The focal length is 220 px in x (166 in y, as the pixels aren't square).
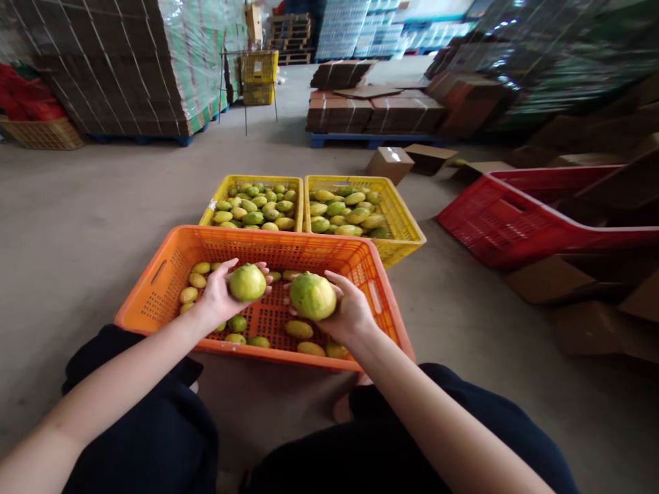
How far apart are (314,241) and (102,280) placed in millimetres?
868

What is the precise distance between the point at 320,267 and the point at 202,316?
629mm

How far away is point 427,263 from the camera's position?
1.115 metres

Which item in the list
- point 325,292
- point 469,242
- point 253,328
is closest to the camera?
point 325,292

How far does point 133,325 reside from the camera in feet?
1.265

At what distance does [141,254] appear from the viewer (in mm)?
746

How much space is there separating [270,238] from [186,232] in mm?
272

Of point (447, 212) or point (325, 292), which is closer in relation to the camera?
point (325, 292)

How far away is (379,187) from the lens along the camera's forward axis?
1132 millimetres

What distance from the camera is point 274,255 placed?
2.494 ft

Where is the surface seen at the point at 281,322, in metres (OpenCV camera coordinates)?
(-0.151, 0.339, 0.747)

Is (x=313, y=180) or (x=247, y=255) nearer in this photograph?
(x=247, y=255)

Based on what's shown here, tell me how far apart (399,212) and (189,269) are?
0.840m

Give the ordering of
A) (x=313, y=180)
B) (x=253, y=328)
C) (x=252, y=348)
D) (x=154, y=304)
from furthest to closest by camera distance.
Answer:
1. (x=313, y=180)
2. (x=253, y=328)
3. (x=154, y=304)
4. (x=252, y=348)

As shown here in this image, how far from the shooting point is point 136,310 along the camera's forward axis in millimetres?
404

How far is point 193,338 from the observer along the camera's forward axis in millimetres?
243

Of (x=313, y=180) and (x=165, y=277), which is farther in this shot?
(x=313, y=180)

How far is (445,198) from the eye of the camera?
1876mm

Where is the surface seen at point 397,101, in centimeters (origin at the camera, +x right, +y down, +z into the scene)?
(43.6, -134.3, 180.1)

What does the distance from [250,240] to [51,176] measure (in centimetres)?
186.3

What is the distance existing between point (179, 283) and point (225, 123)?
2356mm

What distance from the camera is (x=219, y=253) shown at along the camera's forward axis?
0.727 metres

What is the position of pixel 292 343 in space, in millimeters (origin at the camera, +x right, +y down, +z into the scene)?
(-109, 404, 713)
